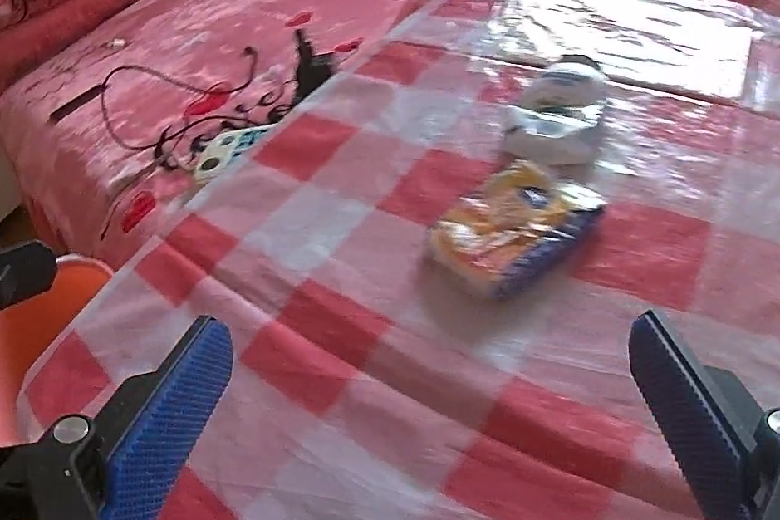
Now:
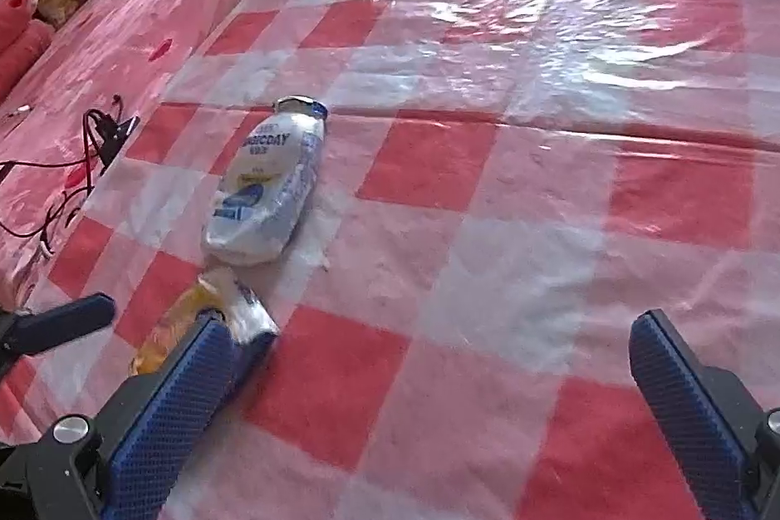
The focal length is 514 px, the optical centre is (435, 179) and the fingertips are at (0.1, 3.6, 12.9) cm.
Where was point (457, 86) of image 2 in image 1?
[696, 82]
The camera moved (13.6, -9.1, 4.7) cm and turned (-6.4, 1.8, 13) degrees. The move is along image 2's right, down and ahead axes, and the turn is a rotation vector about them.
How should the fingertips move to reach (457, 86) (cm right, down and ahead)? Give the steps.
Same point in image 1: (696, 82)
Lens distortion: too large to triangulate
Depth ≈ 26.1 cm
Right of the camera = (x − centre x) × depth ÷ focal length = (457 − 435) × 26.1 ÷ 514 = 1.1 cm
Down from the camera = (y − centre y) × depth ÷ focal length = (86 − 179) × 26.1 ÷ 514 = -4.7 cm
From the fingertips = (right, down, depth) − fingertips = (1.1, -4.7, 26.1) − (0.1, 3.6, 12.9) = (1.0, -8.3, 13.2) cm
Between the fingers? no
